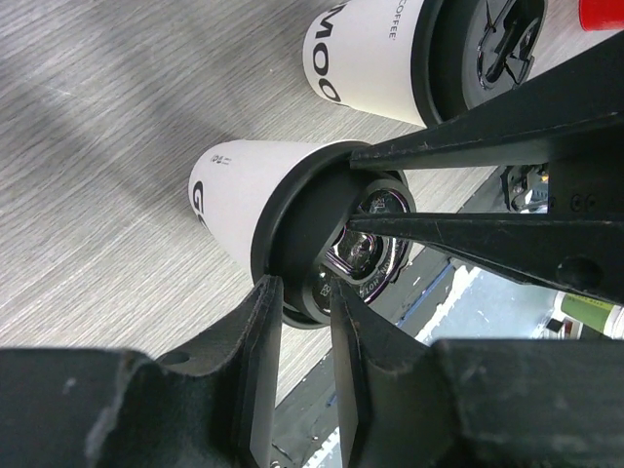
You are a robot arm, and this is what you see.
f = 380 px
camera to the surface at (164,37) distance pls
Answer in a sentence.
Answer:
Along the camera's viewing axis, the surface at (164,37) is 0.204 m out.
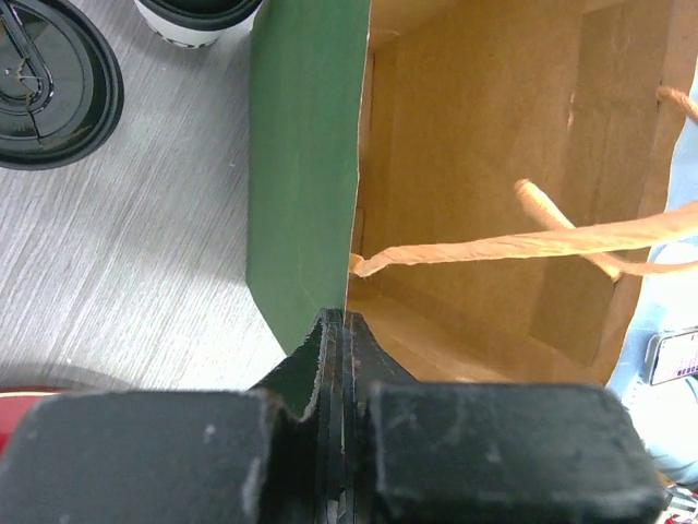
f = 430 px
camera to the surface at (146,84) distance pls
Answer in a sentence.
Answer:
Along the camera's viewing axis, the surface at (146,84) is 0.319 m out.
